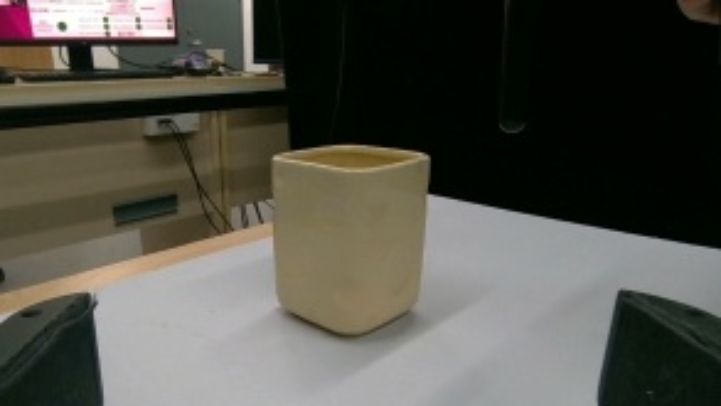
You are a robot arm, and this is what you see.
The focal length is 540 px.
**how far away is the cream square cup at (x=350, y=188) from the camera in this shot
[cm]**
30.2 cm

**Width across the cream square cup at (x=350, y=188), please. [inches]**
3.8 in

